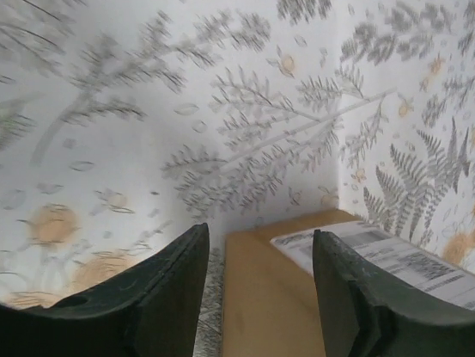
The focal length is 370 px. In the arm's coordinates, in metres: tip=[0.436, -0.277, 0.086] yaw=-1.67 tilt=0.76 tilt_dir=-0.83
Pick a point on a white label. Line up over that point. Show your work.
White label: at (419, 267)
Going straight down, the gripper lands at: (198, 191)
Offset right in the picture ≈ 0.084 m
Offset up in the picture ≈ -0.032 m
Picture right, in the arm's axes = (cos(yaw), sin(yaw)) = (cos(-1.67), sin(-1.67)) = (-0.099, -0.995)
Picture up, in the arm's axes = (-sin(yaw), cos(yaw)) = (0.995, -0.099)
Move = offset right × picture right + offset up × picture up = 0.084 × (-0.099, -0.995) + (-0.032) × (0.995, -0.099) = (-0.040, -0.080) m
New position = tip + move = (0.436, -0.277) + (-0.040, -0.080) = (0.396, -0.357) m
Length of the move = √((-0.040)² + (-0.080)²) = 0.089 m
Already lined up (within 0.02 m)? 0.089 ≥ 0.02, so no
